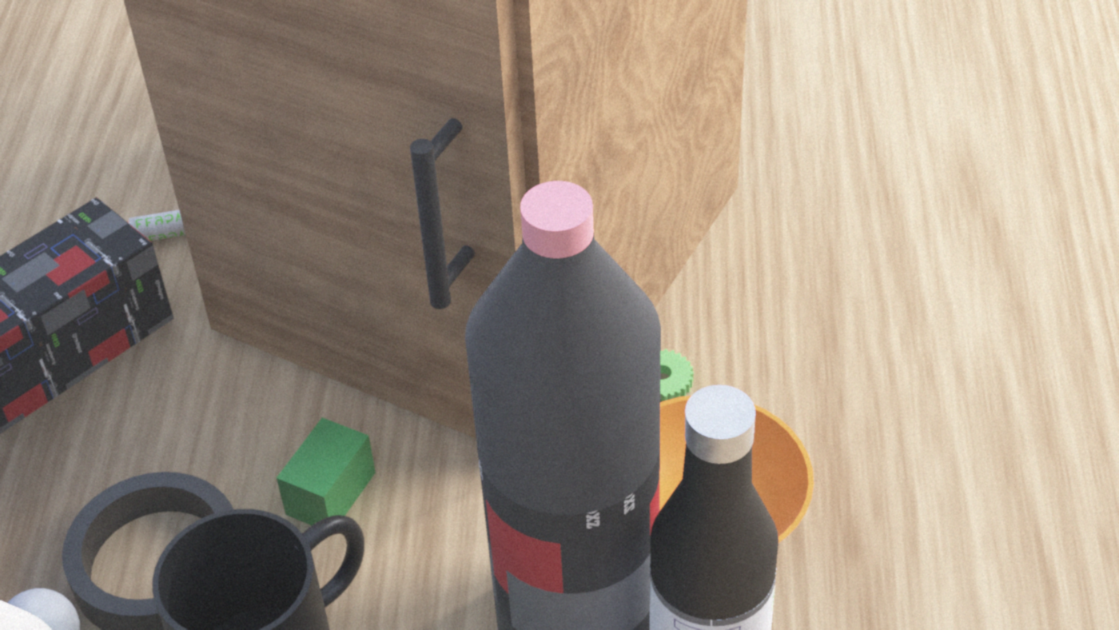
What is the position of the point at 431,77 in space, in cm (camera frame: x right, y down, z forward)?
(-6.1, -11.4, 85.8)

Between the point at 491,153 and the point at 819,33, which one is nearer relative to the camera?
the point at 491,153

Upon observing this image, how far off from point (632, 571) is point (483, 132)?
8.94 inches

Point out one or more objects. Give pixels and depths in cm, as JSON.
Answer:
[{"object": "bottle", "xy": [567, 424], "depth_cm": 78.2}]

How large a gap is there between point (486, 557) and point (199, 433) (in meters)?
0.20

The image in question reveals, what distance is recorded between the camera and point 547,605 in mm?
889

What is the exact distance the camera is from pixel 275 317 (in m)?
1.08

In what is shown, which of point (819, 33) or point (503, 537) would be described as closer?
point (503, 537)

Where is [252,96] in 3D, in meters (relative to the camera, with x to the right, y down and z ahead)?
(-0.161, -0.114, 0.939)

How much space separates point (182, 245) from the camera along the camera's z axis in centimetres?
118.2

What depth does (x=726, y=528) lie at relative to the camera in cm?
80.3

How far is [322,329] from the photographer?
41.77 inches

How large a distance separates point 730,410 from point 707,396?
12 millimetres

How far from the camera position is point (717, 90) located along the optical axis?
1094 mm

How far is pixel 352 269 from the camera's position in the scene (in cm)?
100.3

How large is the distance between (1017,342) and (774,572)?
32.9 cm

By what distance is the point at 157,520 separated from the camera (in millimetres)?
1030

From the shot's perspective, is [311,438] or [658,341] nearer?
[658,341]
